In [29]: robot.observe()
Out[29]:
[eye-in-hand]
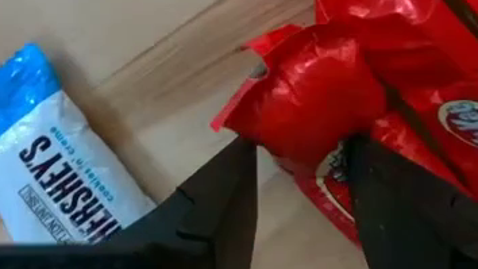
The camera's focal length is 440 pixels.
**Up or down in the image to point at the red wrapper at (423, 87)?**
Up

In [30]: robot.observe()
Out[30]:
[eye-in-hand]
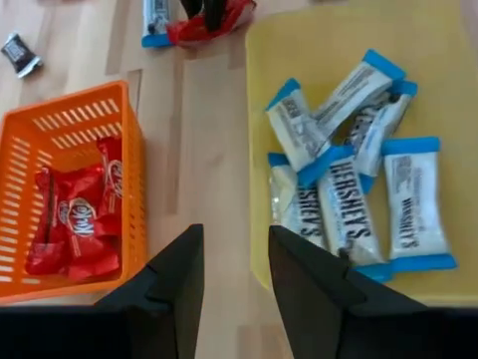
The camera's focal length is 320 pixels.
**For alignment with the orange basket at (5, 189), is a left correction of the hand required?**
Yes

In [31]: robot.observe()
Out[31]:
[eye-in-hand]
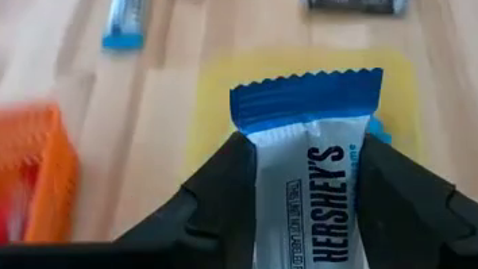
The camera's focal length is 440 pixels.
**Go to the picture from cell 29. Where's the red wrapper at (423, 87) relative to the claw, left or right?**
Right

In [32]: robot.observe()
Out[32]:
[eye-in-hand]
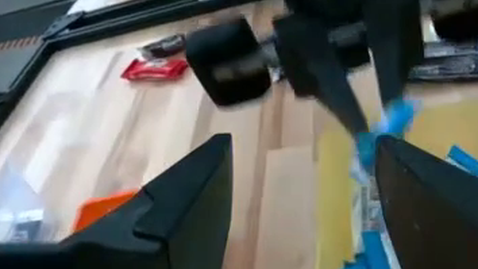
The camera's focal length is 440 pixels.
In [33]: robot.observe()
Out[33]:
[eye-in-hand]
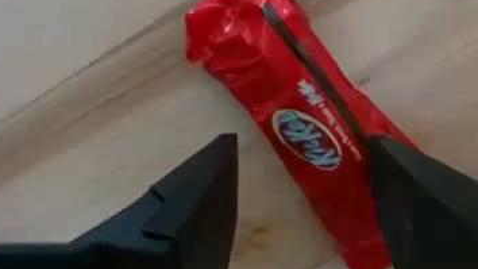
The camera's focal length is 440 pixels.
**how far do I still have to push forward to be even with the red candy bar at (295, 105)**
Approximately 8 millimetres

